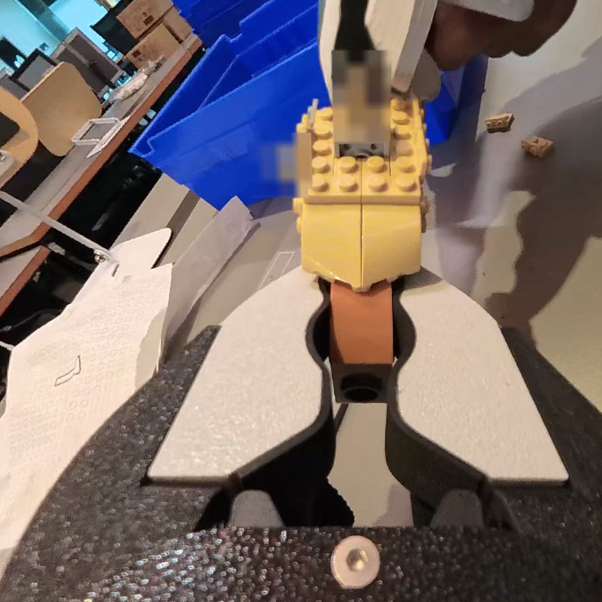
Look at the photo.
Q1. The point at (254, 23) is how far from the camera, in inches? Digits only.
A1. 17.7

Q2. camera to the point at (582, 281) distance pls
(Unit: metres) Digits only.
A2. 0.161

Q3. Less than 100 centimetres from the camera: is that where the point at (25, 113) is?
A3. yes

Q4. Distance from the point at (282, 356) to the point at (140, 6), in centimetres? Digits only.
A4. 290.7

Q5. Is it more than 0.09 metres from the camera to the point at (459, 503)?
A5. no

